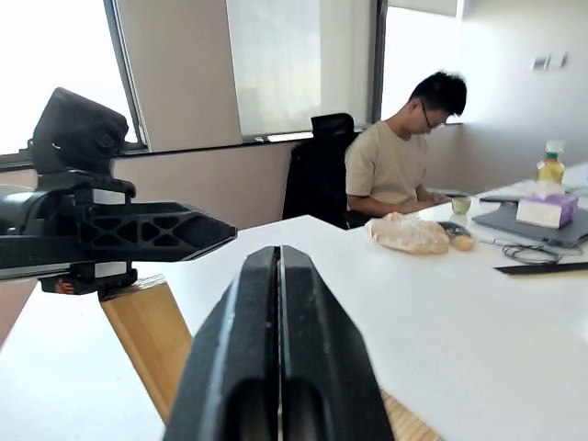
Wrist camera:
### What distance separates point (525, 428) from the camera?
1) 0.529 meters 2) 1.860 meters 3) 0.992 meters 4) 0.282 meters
4

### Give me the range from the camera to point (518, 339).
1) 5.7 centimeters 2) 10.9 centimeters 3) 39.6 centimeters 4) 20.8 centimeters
3

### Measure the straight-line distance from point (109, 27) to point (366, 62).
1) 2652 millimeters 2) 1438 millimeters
2

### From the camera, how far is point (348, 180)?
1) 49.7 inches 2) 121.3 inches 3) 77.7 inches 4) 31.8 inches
1

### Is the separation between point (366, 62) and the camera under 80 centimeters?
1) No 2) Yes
1

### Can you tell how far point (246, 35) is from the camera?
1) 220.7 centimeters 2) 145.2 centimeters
2

